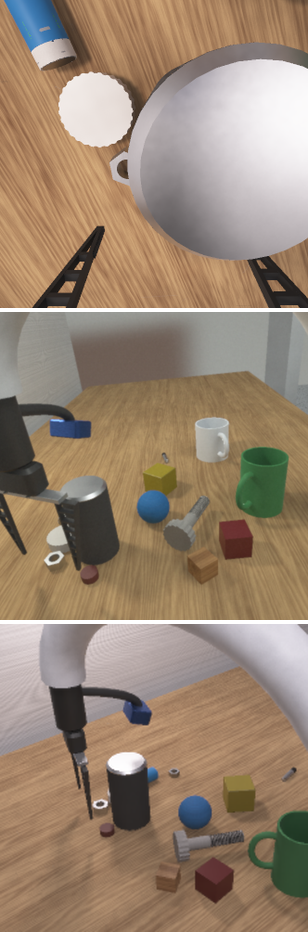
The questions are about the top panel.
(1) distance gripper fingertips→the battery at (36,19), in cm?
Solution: 15.4 centimeters
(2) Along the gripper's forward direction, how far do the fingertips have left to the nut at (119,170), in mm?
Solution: 39 millimeters
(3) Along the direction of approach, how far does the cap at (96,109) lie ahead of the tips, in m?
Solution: 0.031 meters
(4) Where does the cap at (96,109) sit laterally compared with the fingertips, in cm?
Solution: 5.0 centimeters to the left
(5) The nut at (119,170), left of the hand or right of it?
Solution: Left
